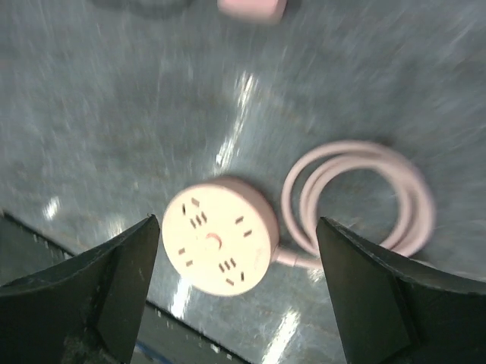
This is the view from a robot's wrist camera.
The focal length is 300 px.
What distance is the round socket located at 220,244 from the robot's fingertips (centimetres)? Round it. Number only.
11
